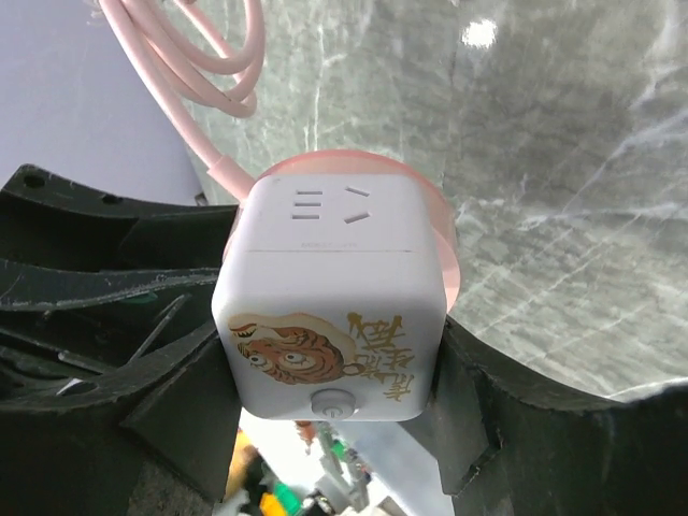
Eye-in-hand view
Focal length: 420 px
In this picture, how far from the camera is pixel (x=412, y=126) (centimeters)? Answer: ~26.6 cm
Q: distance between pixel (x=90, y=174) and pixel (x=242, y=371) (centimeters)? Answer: ~68.6 cm
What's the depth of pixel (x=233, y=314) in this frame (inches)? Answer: ~3.8 in
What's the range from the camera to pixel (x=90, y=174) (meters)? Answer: ~0.652 m
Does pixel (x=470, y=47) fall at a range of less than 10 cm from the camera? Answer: No
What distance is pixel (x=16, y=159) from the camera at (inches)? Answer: ~22.8 in
